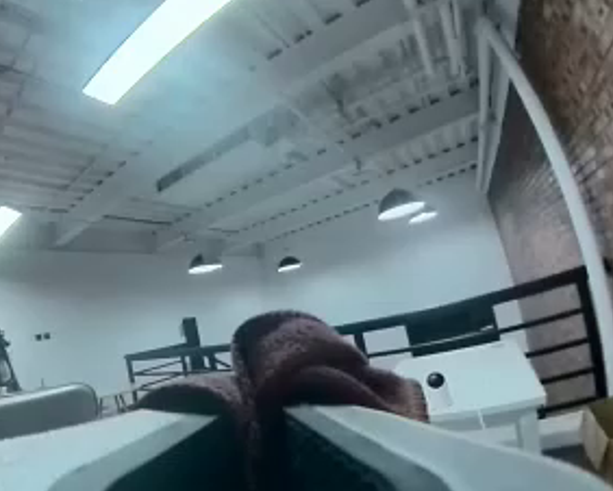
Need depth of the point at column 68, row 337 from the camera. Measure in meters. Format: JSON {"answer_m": 3.86}
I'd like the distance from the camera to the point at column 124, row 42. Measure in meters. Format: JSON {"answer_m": 1.13}
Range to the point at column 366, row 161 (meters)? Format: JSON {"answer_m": 3.97}
